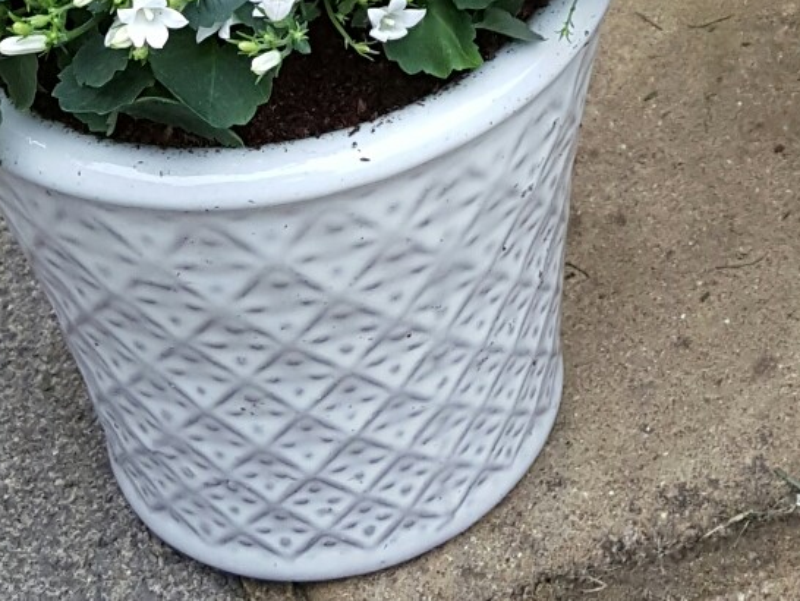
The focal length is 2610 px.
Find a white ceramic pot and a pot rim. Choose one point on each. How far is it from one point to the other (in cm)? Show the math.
White ceramic pot: pixel (320, 310), depth ≈ 86.7 cm
Pot rim: pixel (305, 156), depth ≈ 82.4 cm
Gap in the image plane ≈ 5.4 cm
Depth gap = 86.7 - 82.4 = 4.3 cm
Total distance = √(gap in the image plane² + depth gap²) = √(5.4² + 4.3²) = 6.9 cm
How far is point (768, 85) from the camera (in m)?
1.162
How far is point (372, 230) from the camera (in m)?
0.848
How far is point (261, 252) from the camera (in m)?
0.842
